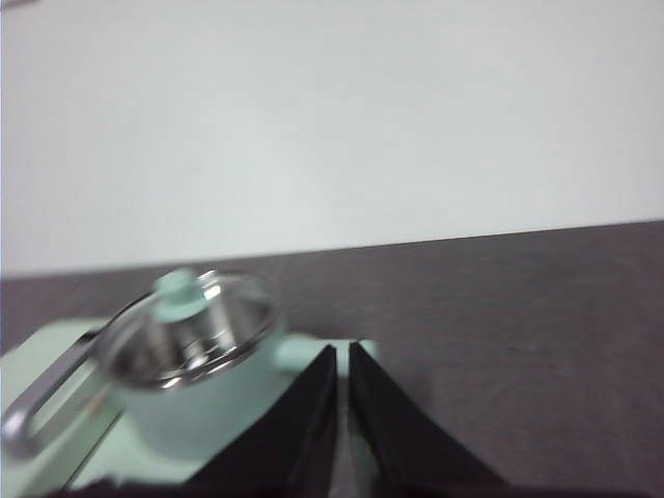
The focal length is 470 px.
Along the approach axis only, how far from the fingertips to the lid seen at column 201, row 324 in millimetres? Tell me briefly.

Roughly 262 millimetres ahead of the tips.

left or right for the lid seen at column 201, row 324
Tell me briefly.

My answer: left.

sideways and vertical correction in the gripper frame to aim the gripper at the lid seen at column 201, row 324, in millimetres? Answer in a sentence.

It's 124 millimetres left and 144 millimetres down.

